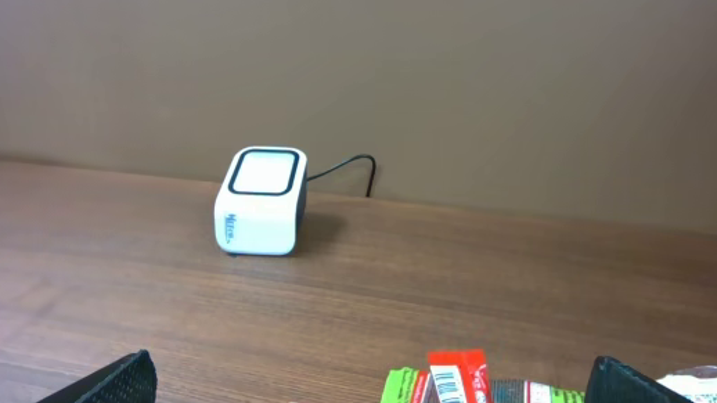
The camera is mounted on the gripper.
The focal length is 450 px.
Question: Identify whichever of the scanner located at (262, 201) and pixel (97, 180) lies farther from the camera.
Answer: Pixel (97, 180).

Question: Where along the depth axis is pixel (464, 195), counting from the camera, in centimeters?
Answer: 61.9 cm.

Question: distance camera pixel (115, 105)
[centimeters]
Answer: 68.9 cm.

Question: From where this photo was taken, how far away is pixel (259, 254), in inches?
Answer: 19.6 in.

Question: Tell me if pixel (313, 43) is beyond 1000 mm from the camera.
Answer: No.

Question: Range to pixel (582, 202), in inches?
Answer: 23.1 in.

